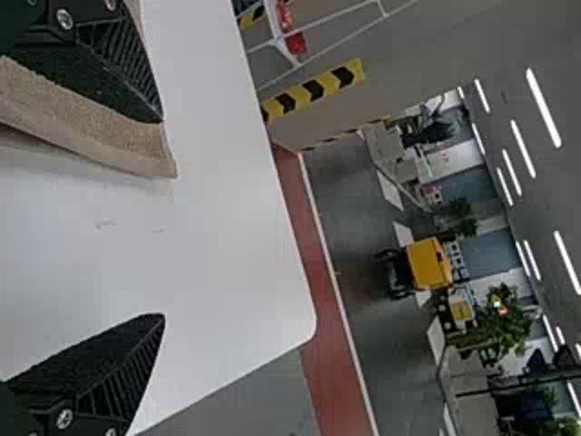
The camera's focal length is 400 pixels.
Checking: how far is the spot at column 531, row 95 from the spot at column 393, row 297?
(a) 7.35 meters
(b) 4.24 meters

(b) 4.24 meters

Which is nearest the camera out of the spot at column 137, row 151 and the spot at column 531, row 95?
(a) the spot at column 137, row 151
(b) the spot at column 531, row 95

(a) the spot at column 137, row 151

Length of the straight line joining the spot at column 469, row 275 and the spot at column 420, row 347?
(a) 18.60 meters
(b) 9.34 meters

(b) 9.34 meters

